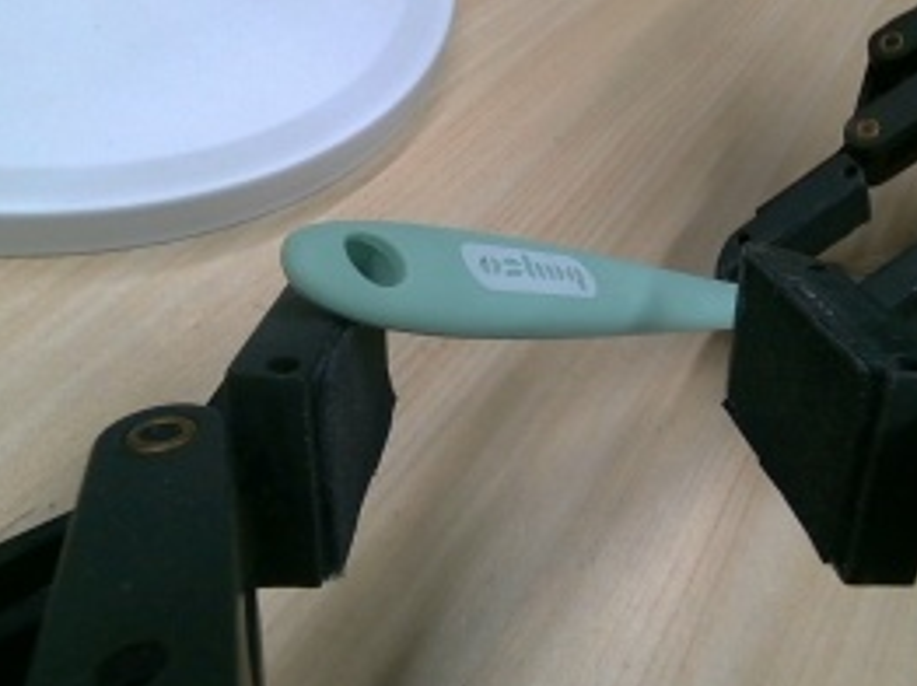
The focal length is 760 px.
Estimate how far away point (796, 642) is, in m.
0.154
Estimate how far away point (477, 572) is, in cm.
13.9
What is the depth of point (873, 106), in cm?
17.1
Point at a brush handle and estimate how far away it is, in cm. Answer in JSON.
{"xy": [425, 278], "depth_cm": 8.7}
